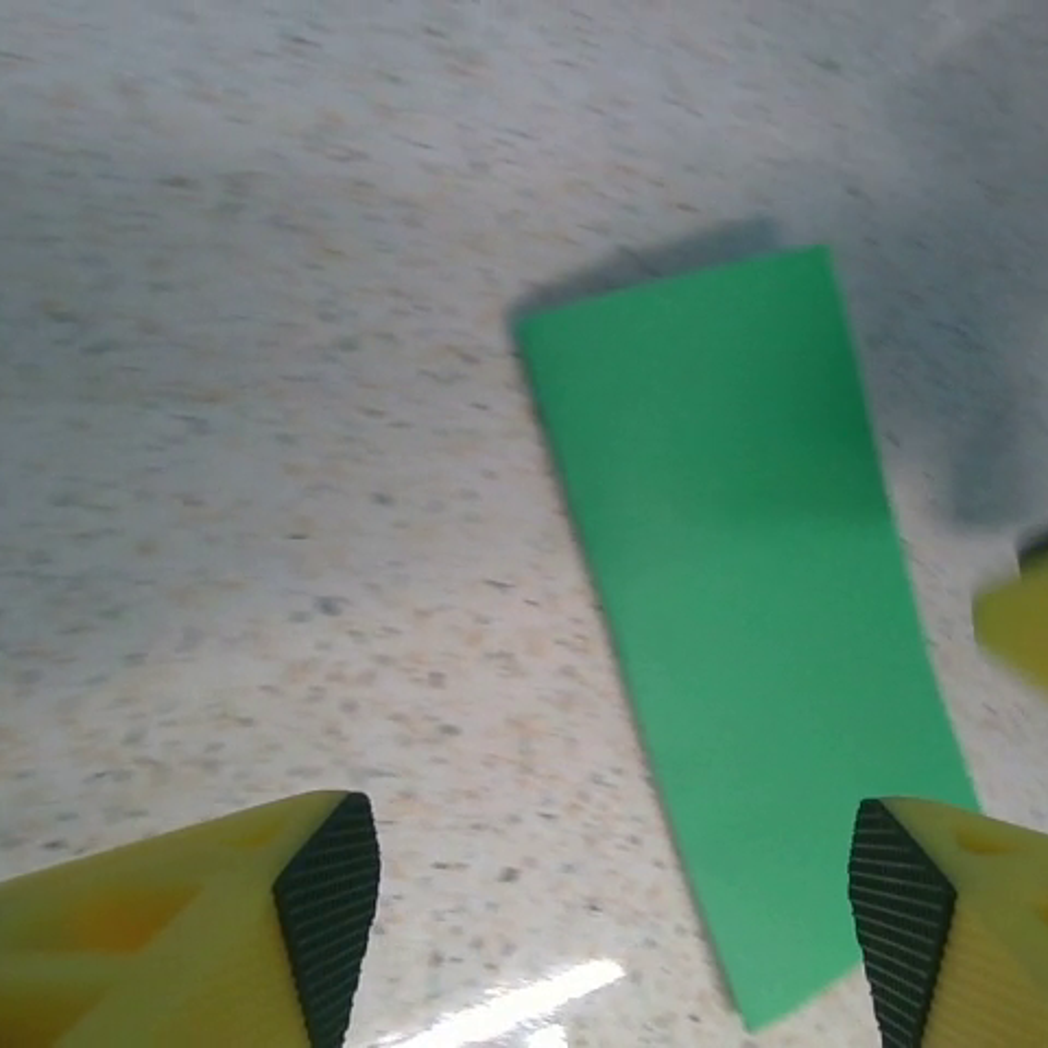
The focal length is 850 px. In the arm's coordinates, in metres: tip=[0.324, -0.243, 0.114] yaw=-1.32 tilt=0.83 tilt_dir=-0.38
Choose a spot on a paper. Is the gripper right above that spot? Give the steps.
Paper: at (745, 634)
Where the gripper would land: (348, 751)
Offset right in the image: about 0.105 m
Offset up in the image: about 0.028 m
Image right, in the arm's axes = (cos(yaw), sin(yaw)) = (cos(-1.32), sin(-1.32)) = (0.248, -0.969)
Image up, in the arm's axes = (-sin(yaw), cos(yaw)) = (0.969, 0.248)
Move = offset right * image right + offset up * image up = 0.105 * (0.248, -0.969) + 0.028 * (0.969, 0.248) = (0.053, -0.095) m
Goal = tip + move = (0.324, -0.243) + (0.053, -0.095) = (0.377, -0.338) m
Distance to move = sqrt(0.053^2 + (-0.095)^2) = 0.109 m
Lined up (within 0.02 m)? 0.109 >= 0.02, so no
